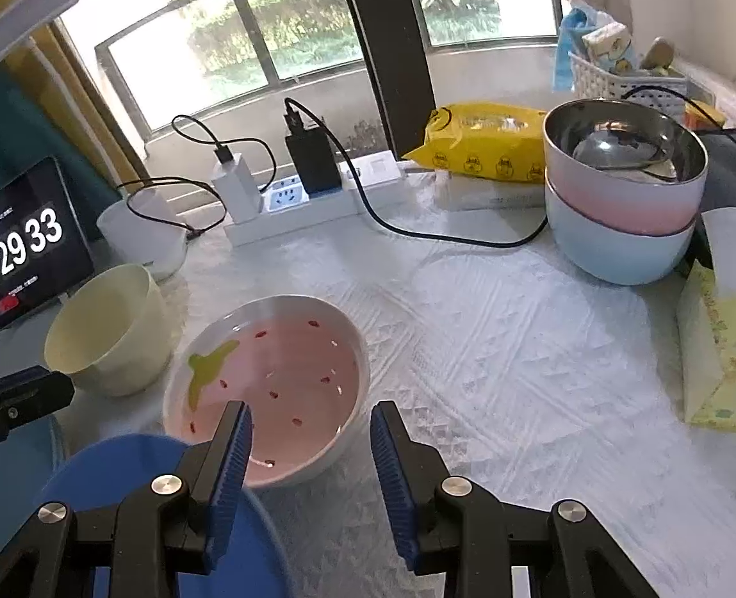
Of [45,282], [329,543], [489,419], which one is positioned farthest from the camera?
[45,282]

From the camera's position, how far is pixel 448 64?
1.595 metres

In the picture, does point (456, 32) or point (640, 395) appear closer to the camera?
point (640, 395)

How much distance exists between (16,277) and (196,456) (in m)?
0.511

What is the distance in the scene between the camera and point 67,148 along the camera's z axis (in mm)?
341

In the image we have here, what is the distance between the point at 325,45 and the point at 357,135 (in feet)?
1.597

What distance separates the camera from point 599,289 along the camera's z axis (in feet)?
0.825

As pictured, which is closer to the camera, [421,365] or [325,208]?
[421,365]

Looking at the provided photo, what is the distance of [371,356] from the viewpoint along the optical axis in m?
0.262

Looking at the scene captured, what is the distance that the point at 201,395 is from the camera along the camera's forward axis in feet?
0.729

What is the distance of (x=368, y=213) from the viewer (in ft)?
1.232

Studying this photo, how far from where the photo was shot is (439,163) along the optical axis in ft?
1.102

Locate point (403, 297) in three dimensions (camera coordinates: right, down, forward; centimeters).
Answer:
(2.7, -0.1, 29.3)

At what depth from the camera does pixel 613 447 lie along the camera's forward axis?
17.8cm

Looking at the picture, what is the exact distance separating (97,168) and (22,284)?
7.46 inches

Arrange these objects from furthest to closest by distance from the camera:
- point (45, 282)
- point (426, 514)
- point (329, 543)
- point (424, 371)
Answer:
point (45, 282) → point (424, 371) → point (329, 543) → point (426, 514)

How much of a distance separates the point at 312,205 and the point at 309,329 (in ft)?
0.566

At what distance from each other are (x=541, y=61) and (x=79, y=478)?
7.105 feet

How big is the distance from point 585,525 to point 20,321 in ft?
2.042

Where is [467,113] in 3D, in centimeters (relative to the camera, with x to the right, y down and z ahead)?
(9.8, -17.2, 33.5)

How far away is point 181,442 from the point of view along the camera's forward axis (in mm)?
147

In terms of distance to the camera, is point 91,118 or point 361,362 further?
point 91,118

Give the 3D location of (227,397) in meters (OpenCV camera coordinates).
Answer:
(-0.090, 0.064, 0.238)
